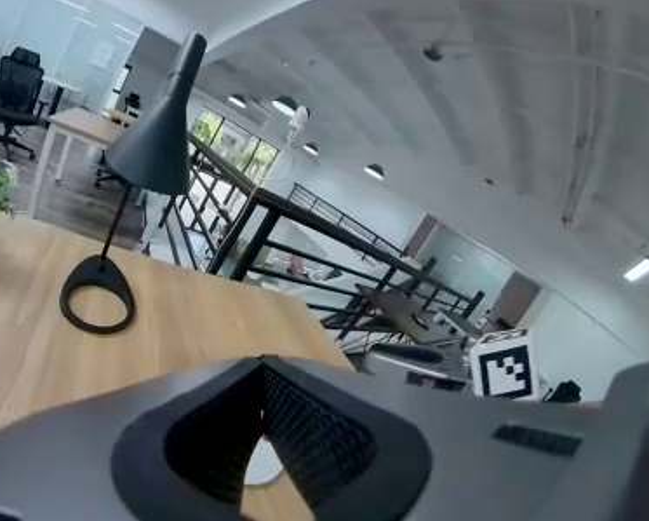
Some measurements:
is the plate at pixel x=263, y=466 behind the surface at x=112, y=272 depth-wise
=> No
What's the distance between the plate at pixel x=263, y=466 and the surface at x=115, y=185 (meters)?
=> ~3.26 meters
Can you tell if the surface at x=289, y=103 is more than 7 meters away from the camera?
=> No
